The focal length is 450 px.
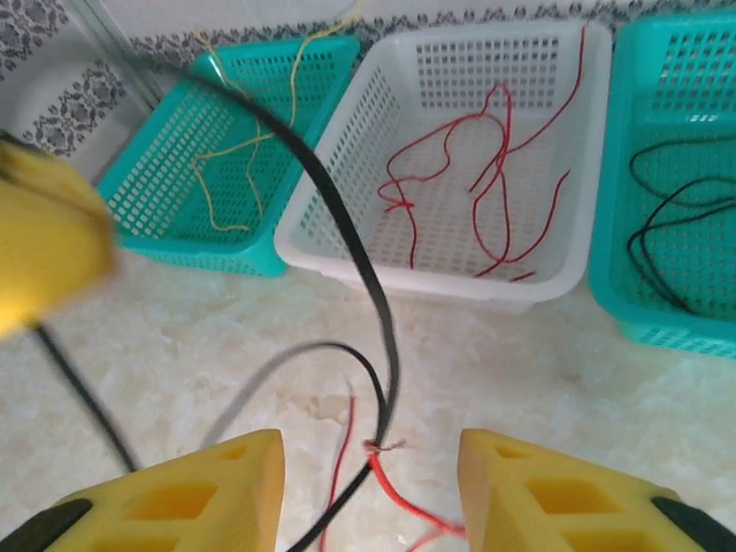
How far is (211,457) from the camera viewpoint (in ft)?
0.252

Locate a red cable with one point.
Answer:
[406, 503]

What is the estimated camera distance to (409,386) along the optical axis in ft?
1.367

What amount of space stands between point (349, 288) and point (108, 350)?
11.85 inches

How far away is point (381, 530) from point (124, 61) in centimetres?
84.2

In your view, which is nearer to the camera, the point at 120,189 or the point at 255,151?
the point at 120,189

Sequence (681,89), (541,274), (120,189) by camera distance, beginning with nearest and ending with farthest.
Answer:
(541,274) < (681,89) < (120,189)

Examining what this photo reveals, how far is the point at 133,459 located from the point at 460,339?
0.345 m

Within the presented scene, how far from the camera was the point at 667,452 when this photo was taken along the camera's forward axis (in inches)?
13.28

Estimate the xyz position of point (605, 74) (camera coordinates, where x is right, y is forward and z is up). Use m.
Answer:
(0.221, 0.417, 0.193)

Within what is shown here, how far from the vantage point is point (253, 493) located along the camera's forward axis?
2.79 inches

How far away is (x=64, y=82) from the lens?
72.0 centimetres

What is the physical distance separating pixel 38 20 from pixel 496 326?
790 mm

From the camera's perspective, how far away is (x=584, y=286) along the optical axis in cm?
42.5

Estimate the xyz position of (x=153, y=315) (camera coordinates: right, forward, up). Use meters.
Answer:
(-0.260, 0.546, -0.042)

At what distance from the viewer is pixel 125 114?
823 mm

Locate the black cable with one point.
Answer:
[370,288]

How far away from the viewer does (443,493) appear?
361 millimetres

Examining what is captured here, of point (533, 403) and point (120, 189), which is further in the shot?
point (120, 189)
